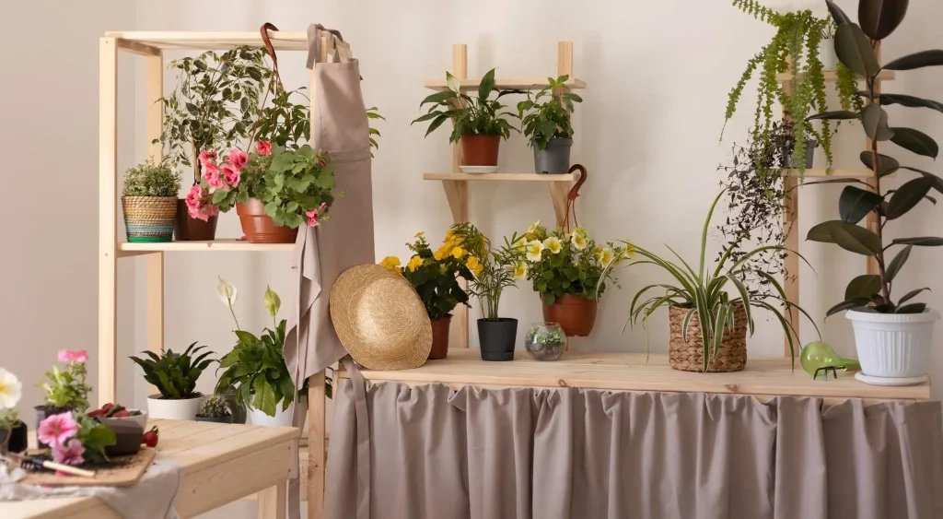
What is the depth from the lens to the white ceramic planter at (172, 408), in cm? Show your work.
Edges: (147, 407), (201, 406)
True span across the line of sight ≈ 15.4 cm
Span in pixels = sqrt((201 - 147)^2 + (407 - 406)^2) = 54 px
Focal length ≈ 940 px
Depth = focal length * true span / span in pixels = 940 * 15.4 / 54 = 268.1 cm
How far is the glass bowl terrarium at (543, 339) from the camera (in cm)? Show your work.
Edges: (524, 340), (566, 340)
True span across the line of sight ≈ 12.2 cm
Span in pixels = 566 - 524 = 42 px
Depth = focal length * true span / span in pixels = 940 * 12.2 / 42 = 273.0 cm
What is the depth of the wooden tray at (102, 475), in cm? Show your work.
Edges: (23, 481), (156, 454)
True span across the line of sight ≈ 24.8 cm
Span in pixels = sqrt((156 - 23)^2 + (481 - 454)^2) = 136 px
Depth = focal length * true span / span in pixels = 940 * 24.8 / 136 = 171.4 cm
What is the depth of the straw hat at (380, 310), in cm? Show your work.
Edges: (380, 265), (380, 370)
True span across the line of sight ≈ 28.7 cm
Span in pixels = 370 - 265 = 105 px
Depth = focal length * true span / span in pixels = 940 * 28.7 / 105 = 256.9 cm
